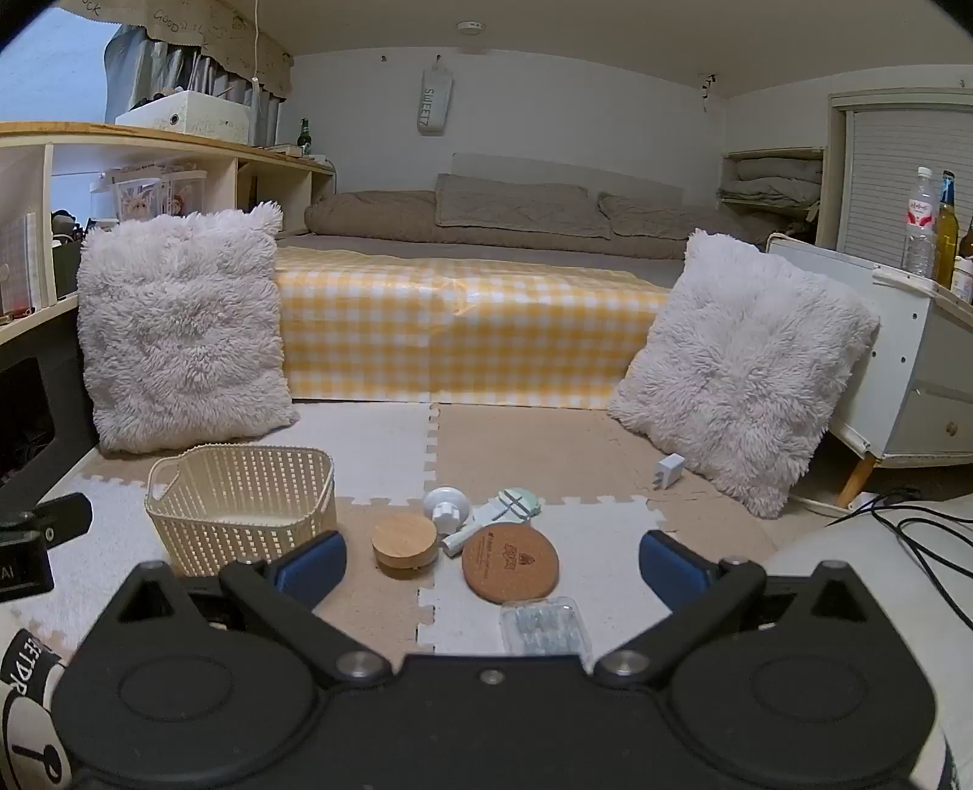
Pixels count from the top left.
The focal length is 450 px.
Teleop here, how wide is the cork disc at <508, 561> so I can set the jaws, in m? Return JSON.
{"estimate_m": 0.099}
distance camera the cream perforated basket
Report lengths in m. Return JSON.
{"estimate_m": 0.479}
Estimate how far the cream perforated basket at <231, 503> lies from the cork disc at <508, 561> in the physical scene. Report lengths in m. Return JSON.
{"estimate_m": 0.340}
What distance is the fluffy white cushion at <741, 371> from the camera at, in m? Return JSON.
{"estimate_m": 0.571}
